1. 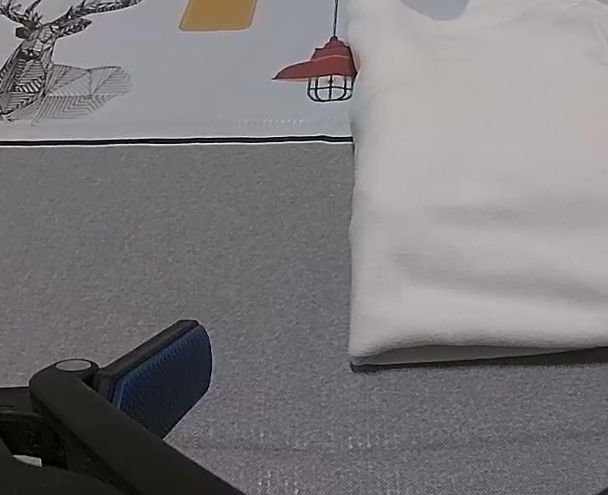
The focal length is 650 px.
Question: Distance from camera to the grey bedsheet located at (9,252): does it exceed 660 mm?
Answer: no

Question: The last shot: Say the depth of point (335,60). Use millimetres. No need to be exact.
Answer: 459

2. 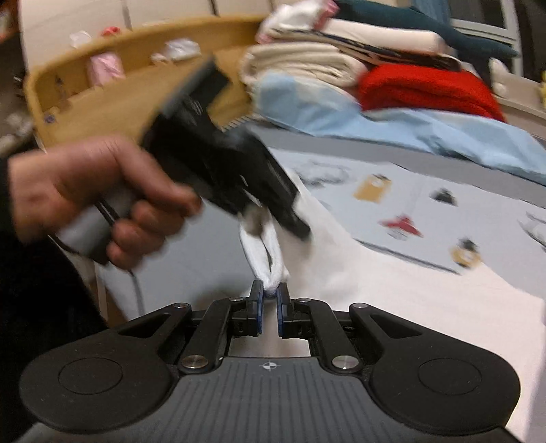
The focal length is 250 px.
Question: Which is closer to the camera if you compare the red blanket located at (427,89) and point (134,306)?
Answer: point (134,306)

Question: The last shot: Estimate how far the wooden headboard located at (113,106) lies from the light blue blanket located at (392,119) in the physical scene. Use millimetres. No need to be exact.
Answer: 1033

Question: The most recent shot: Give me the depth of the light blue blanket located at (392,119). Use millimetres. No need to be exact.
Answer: 778

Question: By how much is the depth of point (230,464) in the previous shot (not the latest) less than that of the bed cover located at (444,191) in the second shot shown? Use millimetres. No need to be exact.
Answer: 213

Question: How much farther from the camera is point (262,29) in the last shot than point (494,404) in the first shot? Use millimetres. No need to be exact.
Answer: 721

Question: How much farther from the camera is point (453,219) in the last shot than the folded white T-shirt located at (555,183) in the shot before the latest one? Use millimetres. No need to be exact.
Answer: 110

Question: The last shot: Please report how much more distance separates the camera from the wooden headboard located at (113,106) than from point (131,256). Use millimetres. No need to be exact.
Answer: 586

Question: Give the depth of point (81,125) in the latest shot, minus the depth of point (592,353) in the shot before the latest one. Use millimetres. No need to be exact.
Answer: 384

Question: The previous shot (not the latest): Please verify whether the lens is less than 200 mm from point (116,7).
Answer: no

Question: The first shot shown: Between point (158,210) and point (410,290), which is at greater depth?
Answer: point (158,210)

